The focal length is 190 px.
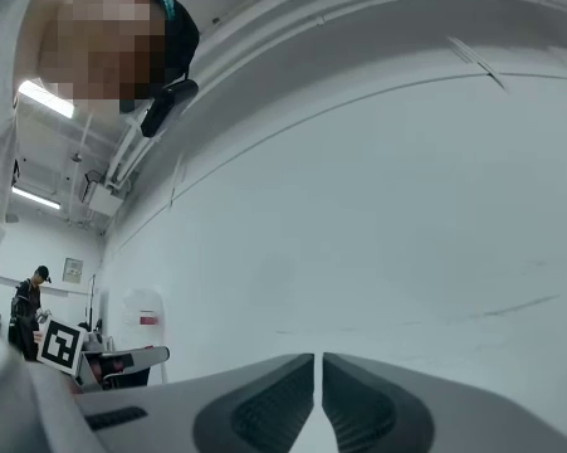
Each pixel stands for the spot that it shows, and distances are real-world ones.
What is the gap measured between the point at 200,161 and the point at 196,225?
64.3 centimetres

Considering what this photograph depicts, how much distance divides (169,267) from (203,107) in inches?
76.80

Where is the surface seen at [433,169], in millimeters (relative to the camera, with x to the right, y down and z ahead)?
(512, -224, 546)

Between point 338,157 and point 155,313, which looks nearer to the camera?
point 338,157

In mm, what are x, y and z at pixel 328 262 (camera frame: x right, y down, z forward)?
(158, 125, 647)

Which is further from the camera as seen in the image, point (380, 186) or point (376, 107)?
point (376, 107)

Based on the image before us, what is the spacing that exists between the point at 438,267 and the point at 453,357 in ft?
0.901

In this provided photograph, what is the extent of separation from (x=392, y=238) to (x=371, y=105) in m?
0.682

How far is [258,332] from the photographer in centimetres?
71.0

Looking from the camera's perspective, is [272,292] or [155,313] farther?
[155,313]

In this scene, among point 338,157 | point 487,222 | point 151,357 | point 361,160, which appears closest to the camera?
point 151,357

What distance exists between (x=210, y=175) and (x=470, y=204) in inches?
57.69

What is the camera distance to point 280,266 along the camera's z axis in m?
0.757

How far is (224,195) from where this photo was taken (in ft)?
3.808

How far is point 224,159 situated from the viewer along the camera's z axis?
52.02 inches

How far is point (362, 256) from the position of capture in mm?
586

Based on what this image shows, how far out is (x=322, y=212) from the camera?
2.415ft

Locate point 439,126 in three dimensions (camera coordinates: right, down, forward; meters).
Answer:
(0.592, -0.431, 0.580)

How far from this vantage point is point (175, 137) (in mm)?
2398

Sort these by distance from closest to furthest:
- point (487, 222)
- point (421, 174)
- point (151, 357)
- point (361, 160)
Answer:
point (151, 357) < point (487, 222) < point (421, 174) < point (361, 160)

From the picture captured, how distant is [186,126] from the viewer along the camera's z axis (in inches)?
89.58

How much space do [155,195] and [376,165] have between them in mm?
2219

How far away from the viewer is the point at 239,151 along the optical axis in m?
1.239
